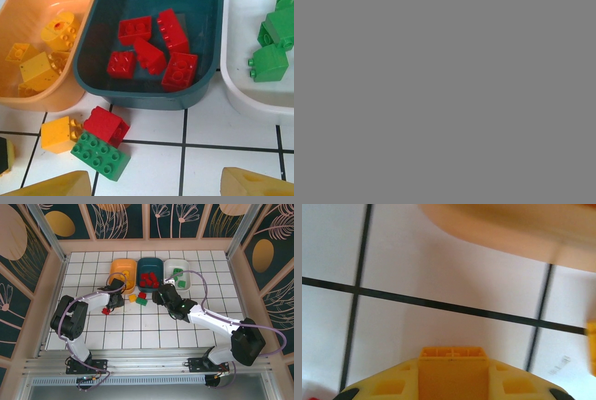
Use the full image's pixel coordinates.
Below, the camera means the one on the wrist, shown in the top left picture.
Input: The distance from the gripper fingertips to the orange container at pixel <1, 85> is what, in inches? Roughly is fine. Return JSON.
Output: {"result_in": 13}
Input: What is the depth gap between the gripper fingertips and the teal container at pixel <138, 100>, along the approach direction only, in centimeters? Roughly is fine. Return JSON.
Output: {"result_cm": 14}
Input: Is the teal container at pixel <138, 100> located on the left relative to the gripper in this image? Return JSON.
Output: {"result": true}
